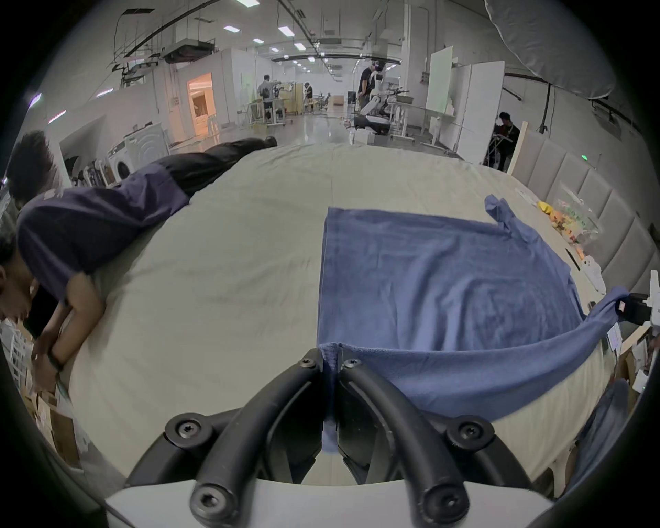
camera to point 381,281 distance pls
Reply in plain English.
Its depth is about 27.1 cm.
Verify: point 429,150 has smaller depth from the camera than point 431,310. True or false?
false
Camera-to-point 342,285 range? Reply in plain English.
The depth is 26.6 cm.
